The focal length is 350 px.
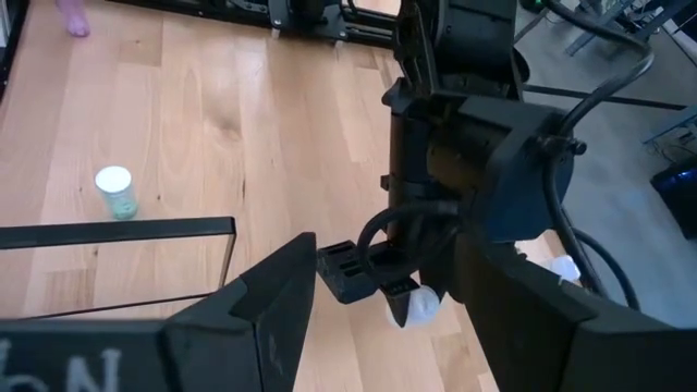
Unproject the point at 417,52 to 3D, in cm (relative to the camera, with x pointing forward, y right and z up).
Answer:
(22.6, 4.5, 9.1)

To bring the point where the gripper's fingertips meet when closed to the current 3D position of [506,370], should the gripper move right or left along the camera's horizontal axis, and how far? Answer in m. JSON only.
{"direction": "right", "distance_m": 0.025}

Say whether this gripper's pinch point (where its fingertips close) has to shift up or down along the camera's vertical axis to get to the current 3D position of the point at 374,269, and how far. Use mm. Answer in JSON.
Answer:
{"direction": "down", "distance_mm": 37}

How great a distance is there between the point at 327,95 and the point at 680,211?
304.9cm

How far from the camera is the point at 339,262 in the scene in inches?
10.49

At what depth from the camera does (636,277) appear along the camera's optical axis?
202.0cm

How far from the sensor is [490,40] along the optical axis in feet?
0.761

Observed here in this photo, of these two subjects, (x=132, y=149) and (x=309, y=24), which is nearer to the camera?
(x=132, y=149)

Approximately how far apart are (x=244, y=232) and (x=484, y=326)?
0.335m

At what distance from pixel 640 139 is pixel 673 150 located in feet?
0.926

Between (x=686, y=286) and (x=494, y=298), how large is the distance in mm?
2953

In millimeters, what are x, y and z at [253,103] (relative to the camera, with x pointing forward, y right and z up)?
(474, -127, 122)

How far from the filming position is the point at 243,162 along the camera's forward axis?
428 millimetres

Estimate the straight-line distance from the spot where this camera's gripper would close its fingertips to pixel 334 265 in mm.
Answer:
162

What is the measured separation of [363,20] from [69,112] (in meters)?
0.474

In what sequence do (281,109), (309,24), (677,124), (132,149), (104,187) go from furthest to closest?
(677,124)
(309,24)
(281,109)
(132,149)
(104,187)

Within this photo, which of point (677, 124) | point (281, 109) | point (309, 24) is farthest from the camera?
point (677, 124)

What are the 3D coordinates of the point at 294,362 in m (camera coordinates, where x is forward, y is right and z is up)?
(0.093, -0.014, -0.044)

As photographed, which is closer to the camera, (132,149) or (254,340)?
(254,340)

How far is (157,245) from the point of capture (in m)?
0.349

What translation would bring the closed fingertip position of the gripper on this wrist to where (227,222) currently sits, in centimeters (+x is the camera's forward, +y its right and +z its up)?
(8.9, -7.8, 0.3)

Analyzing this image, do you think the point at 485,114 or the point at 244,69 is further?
the point at 244,69

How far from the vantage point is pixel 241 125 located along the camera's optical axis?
1.483 feet

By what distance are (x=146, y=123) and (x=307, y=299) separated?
39.2 cm

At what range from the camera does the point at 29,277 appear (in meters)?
0.300

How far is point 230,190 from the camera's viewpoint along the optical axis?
40.5 centimetres

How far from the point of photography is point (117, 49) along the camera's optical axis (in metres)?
0.440
